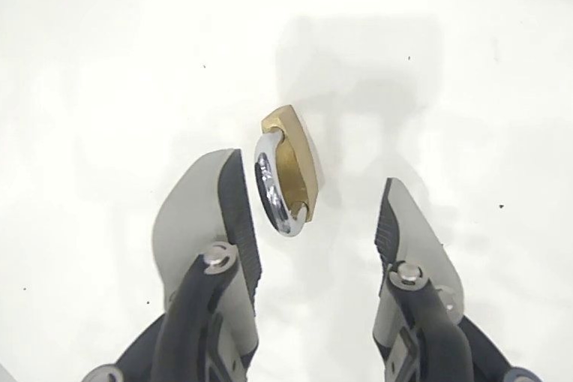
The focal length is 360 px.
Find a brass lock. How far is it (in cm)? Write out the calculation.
Location: (293, 152)
Opposite edges: (274, 111), (298, 233)
Span in the image = sqrt((298 - 274)**2 + (233 - 111)**2) = 124 px
True span ~ 4.8 cm
Distance = focal length * true span / span in the image = 360 * 4.8 / 124 = 13.9 cm
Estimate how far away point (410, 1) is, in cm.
14.5
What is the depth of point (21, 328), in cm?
23.0
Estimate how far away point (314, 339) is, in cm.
21.0
